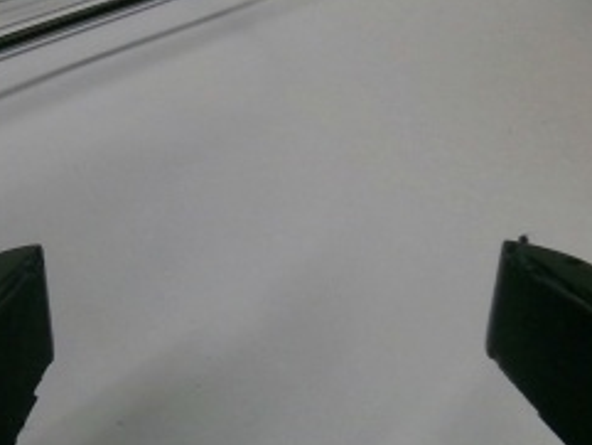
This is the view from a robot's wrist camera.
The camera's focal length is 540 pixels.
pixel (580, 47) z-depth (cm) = 28
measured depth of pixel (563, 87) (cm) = 26
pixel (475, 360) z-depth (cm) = 16
